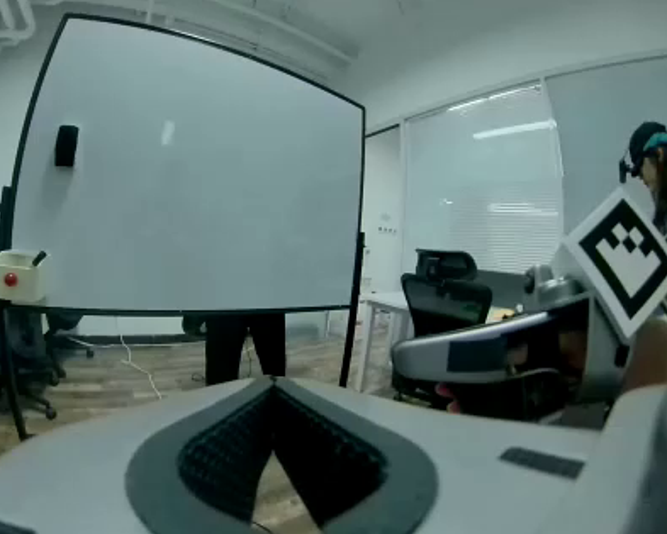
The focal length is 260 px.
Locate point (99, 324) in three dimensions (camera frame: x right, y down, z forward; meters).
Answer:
(-2.096, 0.581, 1.707)

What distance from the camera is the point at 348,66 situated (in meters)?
2.918

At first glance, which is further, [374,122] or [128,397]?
[374,122]

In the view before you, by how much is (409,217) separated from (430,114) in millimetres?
1001

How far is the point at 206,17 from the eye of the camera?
1.756m

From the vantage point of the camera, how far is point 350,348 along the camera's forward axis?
1142mm

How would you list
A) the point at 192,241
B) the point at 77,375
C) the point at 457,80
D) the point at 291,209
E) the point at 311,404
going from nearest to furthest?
the point at 311,404 < the point at 192,241 < the point at 291,209 < the point at 77,375 < the point at 457,80

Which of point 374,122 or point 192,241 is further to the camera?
point 374,122

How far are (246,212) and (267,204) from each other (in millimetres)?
79

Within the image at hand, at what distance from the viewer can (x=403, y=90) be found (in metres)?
2.441

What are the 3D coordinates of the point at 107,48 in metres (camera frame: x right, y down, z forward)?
(-0.602, -0.638, 0.397)

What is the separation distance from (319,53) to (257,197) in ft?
10.510

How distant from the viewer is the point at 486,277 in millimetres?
1580

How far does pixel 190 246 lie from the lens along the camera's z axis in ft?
2.140

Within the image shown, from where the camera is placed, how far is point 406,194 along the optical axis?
8.069ft

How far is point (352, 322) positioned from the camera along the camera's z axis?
1.131 metres

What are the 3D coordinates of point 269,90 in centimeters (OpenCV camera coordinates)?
(-19.8, -61.8, 75.9)

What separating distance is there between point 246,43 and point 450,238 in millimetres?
3033

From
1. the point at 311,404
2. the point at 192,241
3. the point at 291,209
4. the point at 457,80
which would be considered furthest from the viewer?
the point at 457,80

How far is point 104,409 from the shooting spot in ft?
3.439

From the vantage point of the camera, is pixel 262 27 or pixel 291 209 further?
pixel 262 27

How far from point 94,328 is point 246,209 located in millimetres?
2231

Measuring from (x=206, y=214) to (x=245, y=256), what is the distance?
182 millimetres
